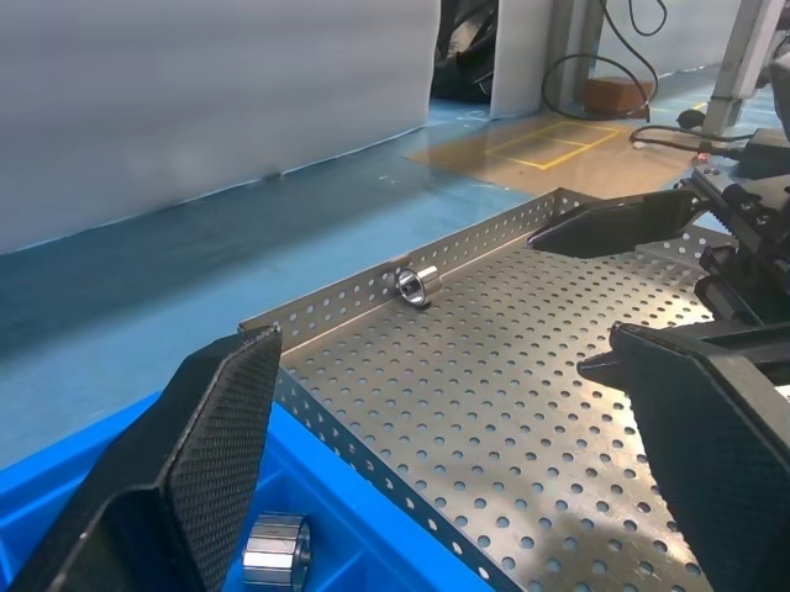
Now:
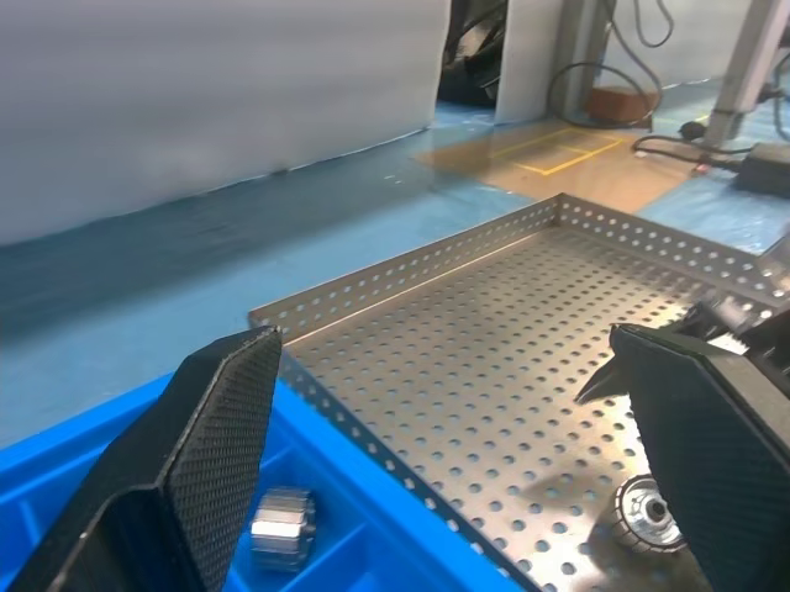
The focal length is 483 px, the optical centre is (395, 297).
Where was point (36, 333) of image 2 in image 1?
[22, 352]
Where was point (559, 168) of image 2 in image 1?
[557, 162]
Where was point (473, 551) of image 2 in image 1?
[478, 577]
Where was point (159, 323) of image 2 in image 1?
[149, 338]
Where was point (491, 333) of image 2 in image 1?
[493, 336]
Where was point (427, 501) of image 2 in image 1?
[429, 521]
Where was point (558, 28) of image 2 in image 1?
[551, 20]
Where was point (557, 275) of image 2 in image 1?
[558, 273]
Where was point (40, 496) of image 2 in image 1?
[17, 531]
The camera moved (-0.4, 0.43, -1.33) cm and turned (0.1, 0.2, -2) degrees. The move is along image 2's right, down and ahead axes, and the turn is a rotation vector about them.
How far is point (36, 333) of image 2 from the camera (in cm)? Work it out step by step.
In image 1: (22, 352)
Lens distortion: too large to triangulate
Depth by eye ~ 37.1 cm
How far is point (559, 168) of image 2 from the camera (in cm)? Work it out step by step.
In image 1: (557, 162)
Lens distortion: small
With the camera's turn undone = (557, 162) rotated by (-0.1, -0.2, 2) degrees = (560, 169)
Shift in x = 560 - 559 = 1 px, too small to triangulate
Depth by eye ~ 74.4 cm
